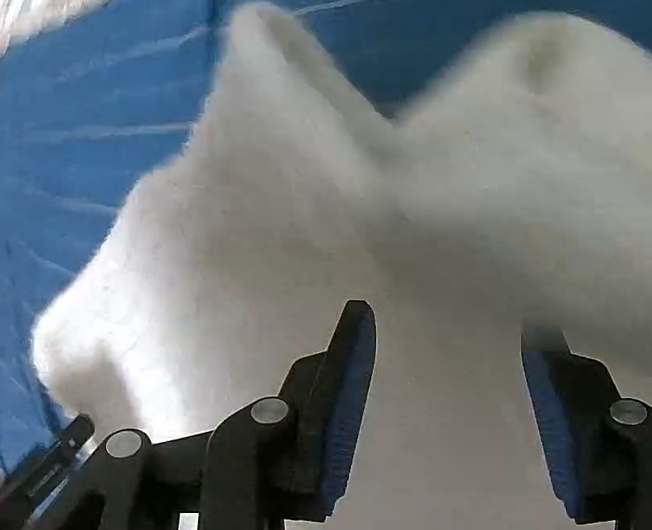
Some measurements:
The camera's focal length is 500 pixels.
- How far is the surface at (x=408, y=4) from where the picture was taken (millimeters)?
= 285
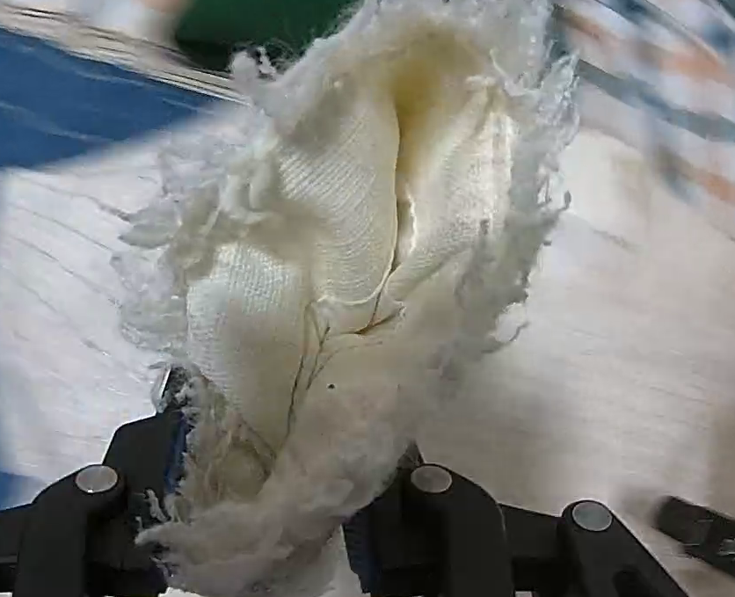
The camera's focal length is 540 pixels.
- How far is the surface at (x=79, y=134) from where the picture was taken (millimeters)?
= 290
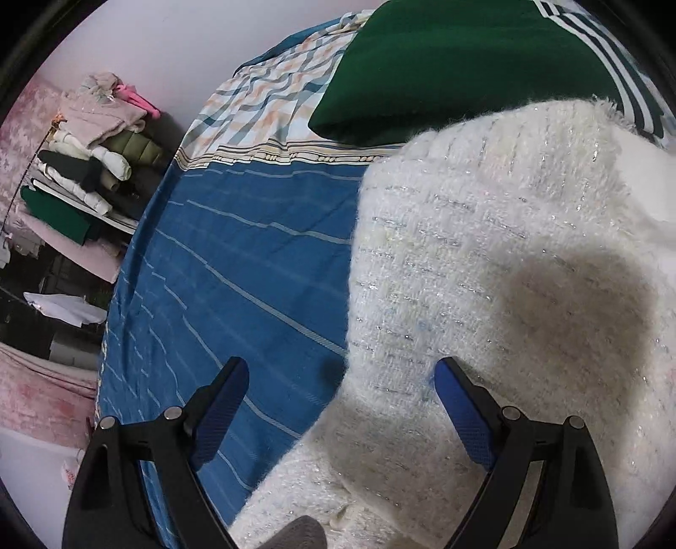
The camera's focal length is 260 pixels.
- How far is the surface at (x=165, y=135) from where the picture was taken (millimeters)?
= 1146
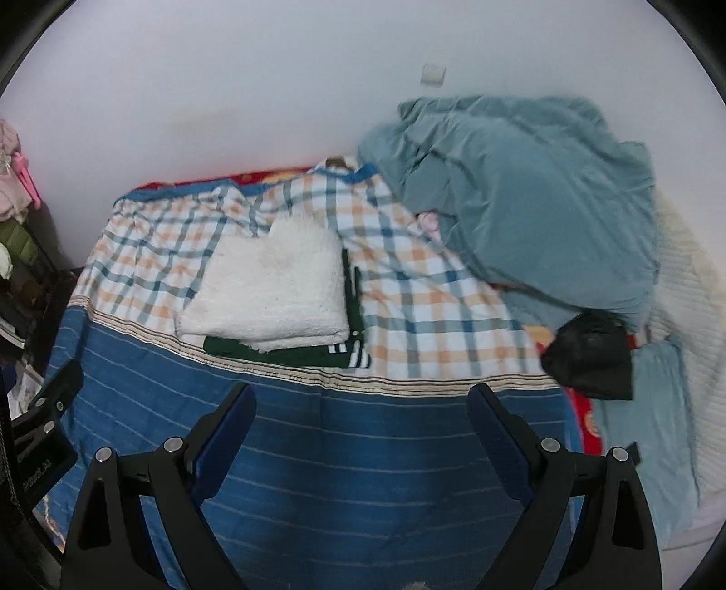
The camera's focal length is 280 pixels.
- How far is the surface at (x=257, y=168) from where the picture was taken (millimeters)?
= 867
